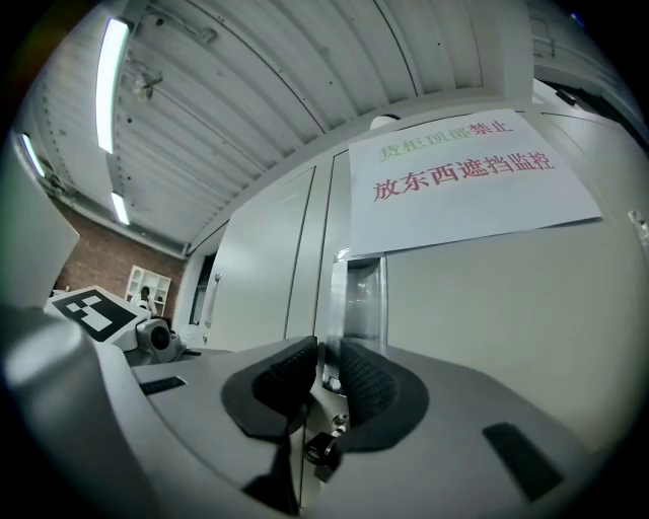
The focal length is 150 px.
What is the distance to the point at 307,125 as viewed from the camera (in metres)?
0.965

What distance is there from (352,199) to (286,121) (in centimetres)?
133.9

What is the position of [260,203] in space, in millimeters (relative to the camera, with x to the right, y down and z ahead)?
(-128, -110, 269)

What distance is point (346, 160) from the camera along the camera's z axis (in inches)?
6.69

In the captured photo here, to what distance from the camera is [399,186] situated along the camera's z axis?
116 mm

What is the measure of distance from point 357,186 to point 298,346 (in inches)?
5.83

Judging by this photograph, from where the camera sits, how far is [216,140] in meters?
1.014

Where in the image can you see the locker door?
(487, 304)

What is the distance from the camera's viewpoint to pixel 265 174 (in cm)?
143.0

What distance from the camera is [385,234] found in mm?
109

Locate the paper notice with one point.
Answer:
(461,177)

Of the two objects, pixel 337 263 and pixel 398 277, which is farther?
pixel 337 263

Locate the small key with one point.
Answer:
(339, 430)

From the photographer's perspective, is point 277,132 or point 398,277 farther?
point 277,132

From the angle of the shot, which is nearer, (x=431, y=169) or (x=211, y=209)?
(x=431, y=169)

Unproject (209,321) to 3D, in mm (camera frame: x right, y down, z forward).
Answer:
(-221, 115, 235)

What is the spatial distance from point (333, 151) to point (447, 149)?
0.497ft

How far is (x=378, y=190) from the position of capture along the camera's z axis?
0.127 metres

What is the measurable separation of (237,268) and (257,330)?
0.398ft

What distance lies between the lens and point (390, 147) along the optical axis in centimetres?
13.6
